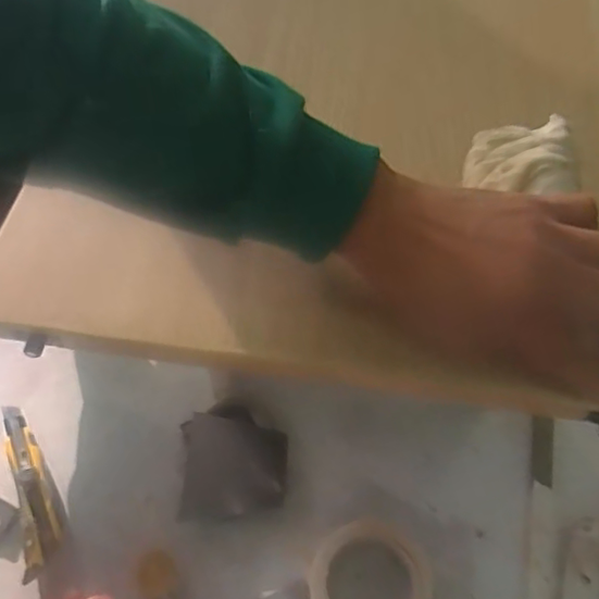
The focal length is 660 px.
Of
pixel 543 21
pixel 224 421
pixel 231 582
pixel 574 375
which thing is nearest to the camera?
pixel 574 375

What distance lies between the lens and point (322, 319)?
366 mm

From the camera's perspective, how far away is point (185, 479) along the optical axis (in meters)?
0.673

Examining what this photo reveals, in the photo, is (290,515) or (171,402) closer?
(290,515)

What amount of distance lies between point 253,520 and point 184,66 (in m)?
0.475

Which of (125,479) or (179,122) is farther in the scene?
(125,479)

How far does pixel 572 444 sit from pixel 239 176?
0.561 m

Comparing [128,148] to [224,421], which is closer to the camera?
[128,148]

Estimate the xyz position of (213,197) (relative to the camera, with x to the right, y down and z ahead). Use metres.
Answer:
(-0.041, -0.048, 0.310)

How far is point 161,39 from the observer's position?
28.8 centimetres

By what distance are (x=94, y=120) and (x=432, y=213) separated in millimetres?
161

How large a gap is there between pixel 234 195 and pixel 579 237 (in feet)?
0.539

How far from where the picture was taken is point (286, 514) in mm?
649

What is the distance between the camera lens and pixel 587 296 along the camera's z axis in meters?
0.295

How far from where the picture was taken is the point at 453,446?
707mm

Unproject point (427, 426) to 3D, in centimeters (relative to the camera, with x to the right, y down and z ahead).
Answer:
(14.1, 13.9, 72.1)

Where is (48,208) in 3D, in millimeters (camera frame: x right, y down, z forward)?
(-158, -58, 414)

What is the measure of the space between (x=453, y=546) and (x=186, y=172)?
1.631 ft

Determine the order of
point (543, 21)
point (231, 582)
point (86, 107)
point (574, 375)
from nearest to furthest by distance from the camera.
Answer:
point (86, 107)
point (574, 375)
point (543, 21)
point (231, 582)

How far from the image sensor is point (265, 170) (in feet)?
0.986

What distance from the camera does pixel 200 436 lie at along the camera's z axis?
688mm

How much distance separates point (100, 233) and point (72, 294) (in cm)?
4.9

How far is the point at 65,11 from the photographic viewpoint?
0.883 ft
